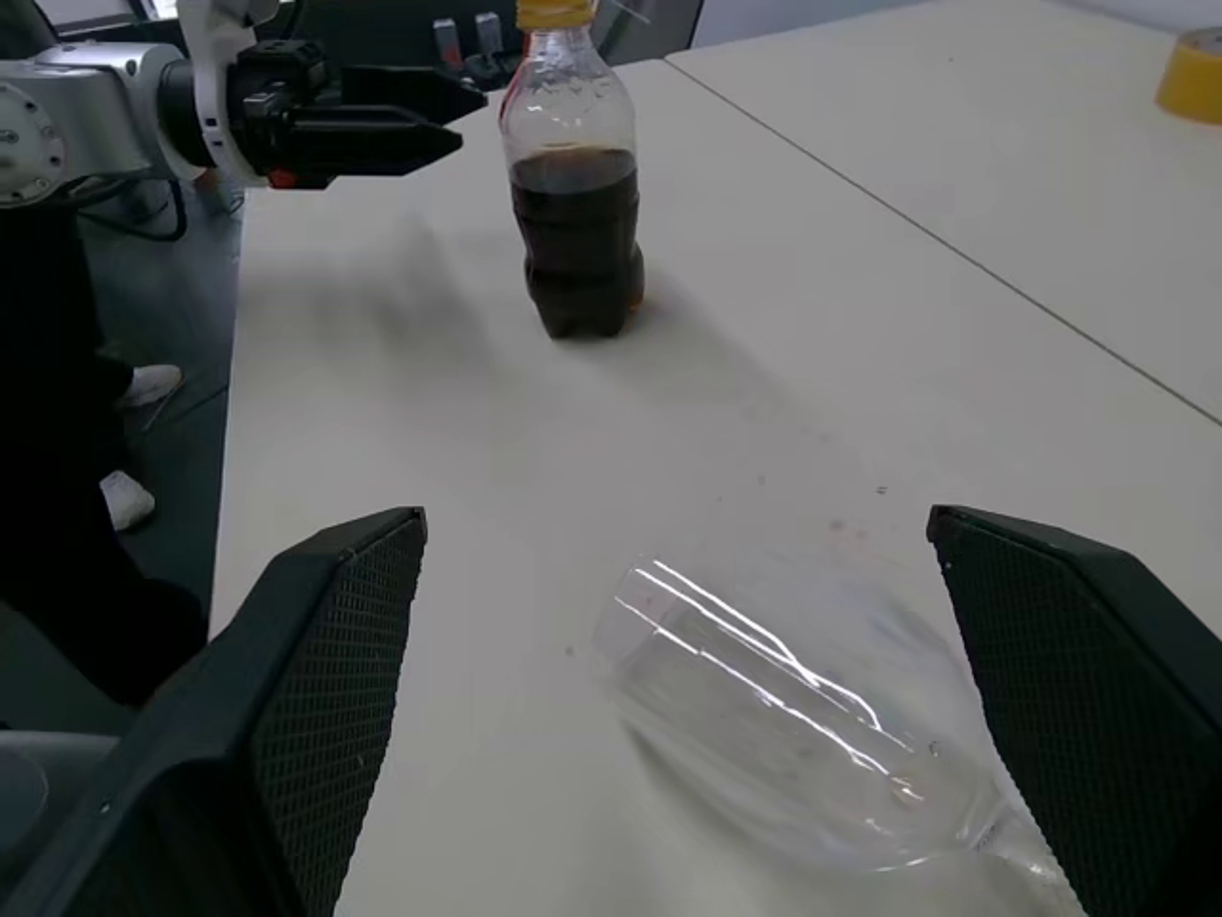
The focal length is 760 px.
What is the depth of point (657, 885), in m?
0.19
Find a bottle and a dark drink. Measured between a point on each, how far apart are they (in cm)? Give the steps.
Bottle: pixel (566, 113), depth ≈ 31.0 cm
Dark drink: pixel (575, 195), depth ≈ 32.6 cm
Gap in the image plane ≈ 2.9 cm
Depth gap = 32.6 - 31.0 = 1.6 cm
Total distance = sqrt(gap in the image plane^2 + depth gap^2) = sqrt(2.9^2 + 1.6^2) = 3.3 cm
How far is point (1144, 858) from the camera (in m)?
0.06
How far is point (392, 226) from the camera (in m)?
0.48
